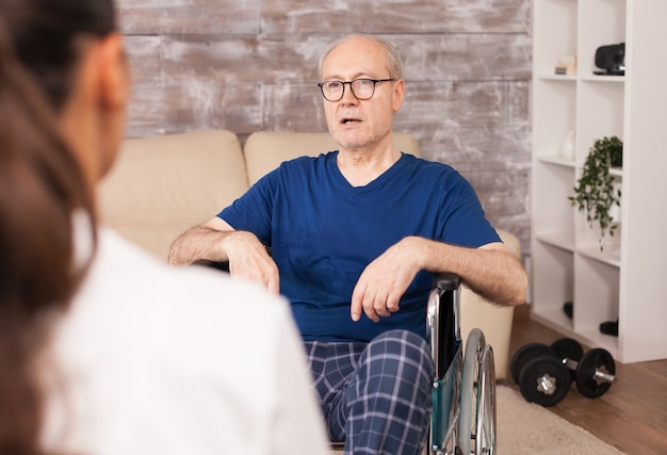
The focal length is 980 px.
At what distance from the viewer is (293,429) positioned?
2.41ft

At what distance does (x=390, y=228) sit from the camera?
217 centimetres

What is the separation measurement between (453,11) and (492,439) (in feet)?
7.84

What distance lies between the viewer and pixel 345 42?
2.38 m

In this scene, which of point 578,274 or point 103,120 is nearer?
point 103,120

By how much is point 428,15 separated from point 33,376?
349cm

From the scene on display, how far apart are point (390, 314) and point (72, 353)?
138 cm

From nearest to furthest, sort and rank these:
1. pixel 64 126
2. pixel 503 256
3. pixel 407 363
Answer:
pixel 64 126, pixel 407 363, pixel 503 256

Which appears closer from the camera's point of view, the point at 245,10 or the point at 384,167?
the point at 384,167

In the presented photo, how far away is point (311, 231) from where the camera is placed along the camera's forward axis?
7.26 ft

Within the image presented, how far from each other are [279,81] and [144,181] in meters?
0.77

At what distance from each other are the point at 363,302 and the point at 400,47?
224 centimetres

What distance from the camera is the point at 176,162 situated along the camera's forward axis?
3.39 metres

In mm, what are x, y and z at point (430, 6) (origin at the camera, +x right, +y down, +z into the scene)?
(392, -887, 3947)

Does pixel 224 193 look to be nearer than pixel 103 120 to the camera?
No

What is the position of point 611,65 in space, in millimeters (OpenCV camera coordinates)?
(1018, -594, 3600)

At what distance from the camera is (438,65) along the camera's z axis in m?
3.99

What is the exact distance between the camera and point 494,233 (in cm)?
209

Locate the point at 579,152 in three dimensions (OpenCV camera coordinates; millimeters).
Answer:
(959, -291, 3832)

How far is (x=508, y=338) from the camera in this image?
10.8 ft

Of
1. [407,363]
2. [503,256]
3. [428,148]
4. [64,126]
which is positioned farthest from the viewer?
[428,148]

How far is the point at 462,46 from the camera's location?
4.02m

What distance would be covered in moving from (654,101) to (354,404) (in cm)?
219
